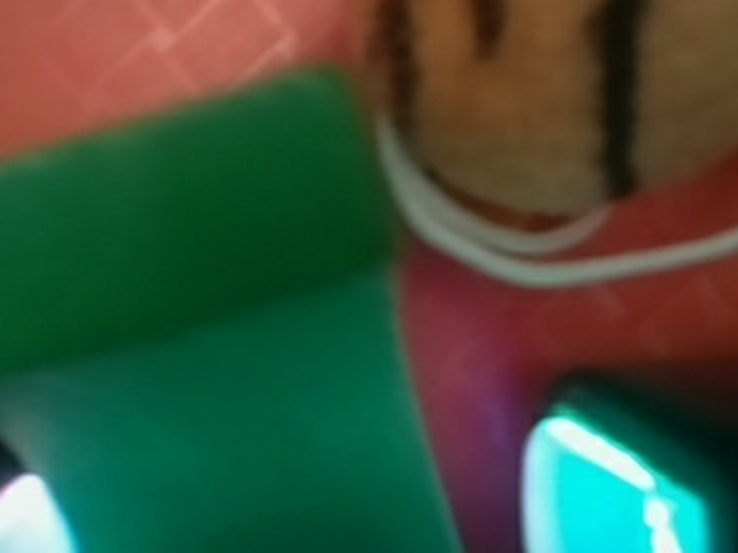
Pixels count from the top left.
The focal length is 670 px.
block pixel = (177, 383)
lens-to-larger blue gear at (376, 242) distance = not in this picture
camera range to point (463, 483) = 0.07 m
